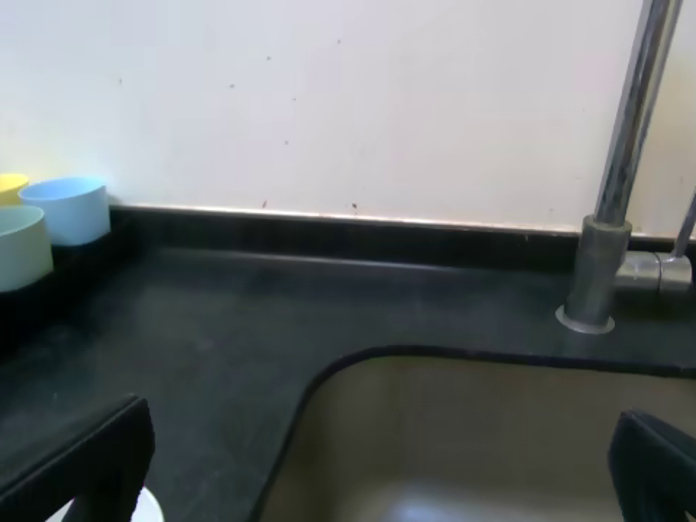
Input: Find a tap. Give the pixel, then the depth in cm.
Output: x=621, y=173, 36.0 cm
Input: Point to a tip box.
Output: I can't tell, because I don't see any tip box.
